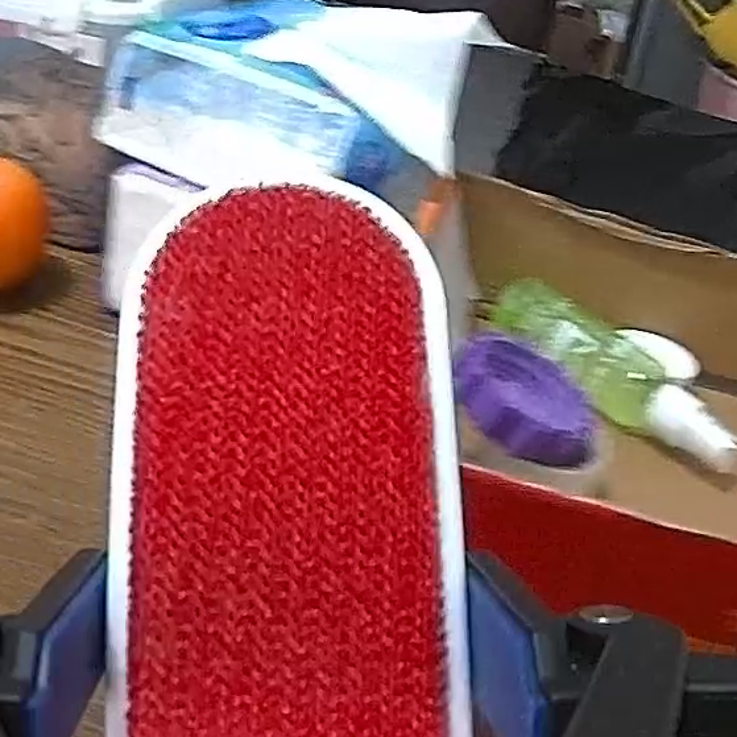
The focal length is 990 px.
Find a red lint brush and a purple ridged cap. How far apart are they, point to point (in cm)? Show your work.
Red lint brush: pixel (290, 658), depth ≈ 12.8 cm
Purple ridged cap: pixel (517, 396), depth ≈ 34.4 cm
Difference in the image plane ≈ 8.3 cm
Depth difference = 34.4 - 12.8 = 21.6 cm
Distance = √(difference in the image plane² + depth difference²) = √(8.3² + 21.6²) = 23.1 cm
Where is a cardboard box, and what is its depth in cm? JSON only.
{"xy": [723, 557], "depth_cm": 24.6}
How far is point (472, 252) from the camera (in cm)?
46.9
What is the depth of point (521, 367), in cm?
36.4
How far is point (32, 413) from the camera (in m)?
0.360
